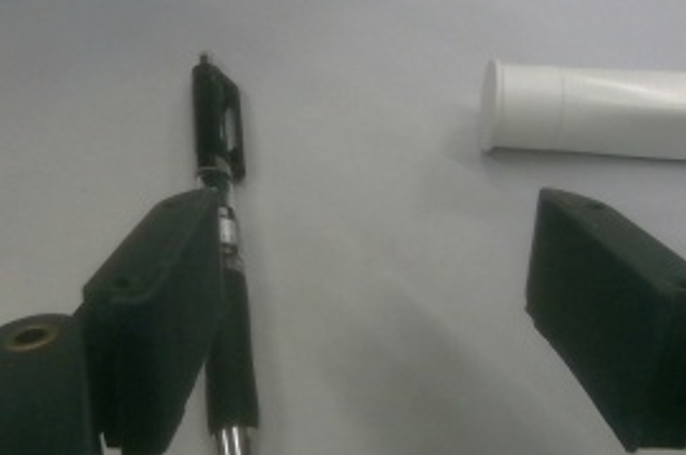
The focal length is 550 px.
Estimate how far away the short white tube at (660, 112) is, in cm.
15.3
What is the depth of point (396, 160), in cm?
17.0
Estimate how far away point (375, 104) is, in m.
0.186
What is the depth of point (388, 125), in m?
0.180
